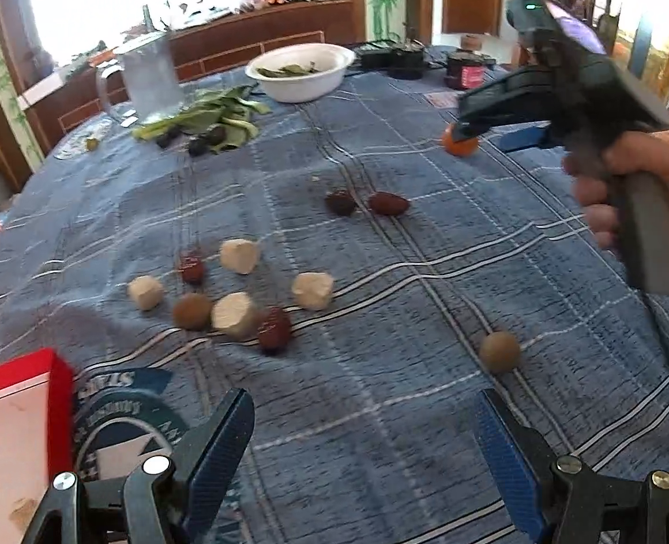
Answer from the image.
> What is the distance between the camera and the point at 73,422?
0.174 metres
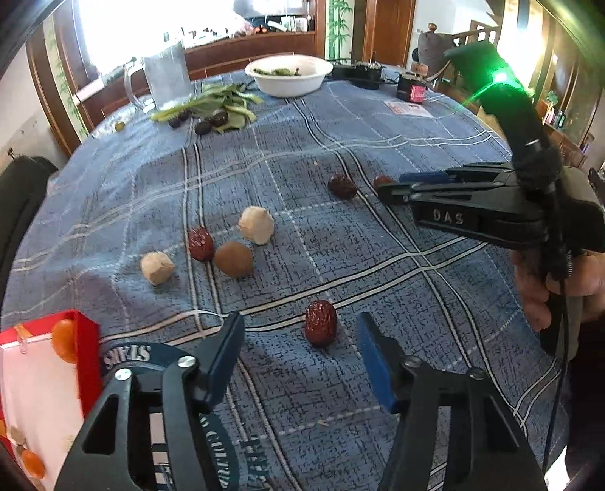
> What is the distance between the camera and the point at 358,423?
0.102 metres
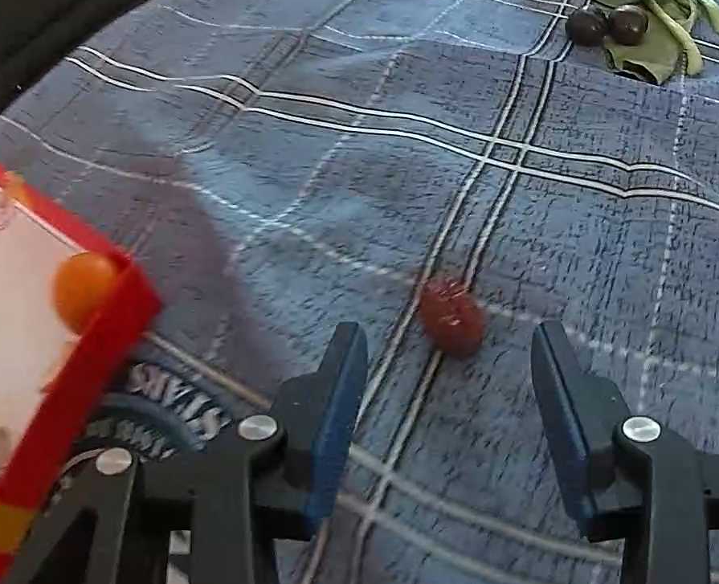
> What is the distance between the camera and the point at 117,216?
0.232 metres
